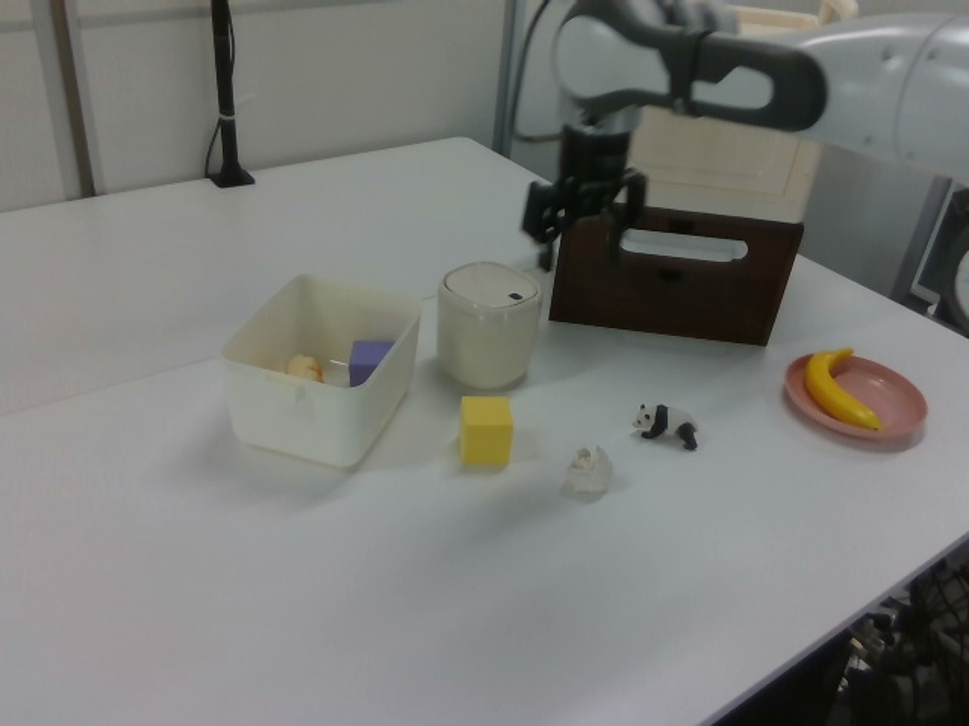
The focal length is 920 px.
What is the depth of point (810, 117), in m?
0.684
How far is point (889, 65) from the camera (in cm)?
65.0
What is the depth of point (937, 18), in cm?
65.1
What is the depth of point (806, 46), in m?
0.675
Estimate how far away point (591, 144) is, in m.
0.951
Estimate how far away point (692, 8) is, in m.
0.811
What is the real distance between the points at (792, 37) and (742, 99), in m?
0.056
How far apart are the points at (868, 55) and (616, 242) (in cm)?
43.4
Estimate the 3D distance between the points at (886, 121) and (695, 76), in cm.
14.7
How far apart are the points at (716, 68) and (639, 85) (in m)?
0.073
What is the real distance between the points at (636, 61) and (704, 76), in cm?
6.5
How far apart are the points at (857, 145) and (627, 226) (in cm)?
38.2
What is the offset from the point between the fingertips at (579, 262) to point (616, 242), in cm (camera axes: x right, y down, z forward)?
4.4, -2.3, -0.1
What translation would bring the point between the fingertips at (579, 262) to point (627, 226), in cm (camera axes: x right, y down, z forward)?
5.4, -4.0, -1.2
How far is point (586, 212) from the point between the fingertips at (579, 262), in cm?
7.0
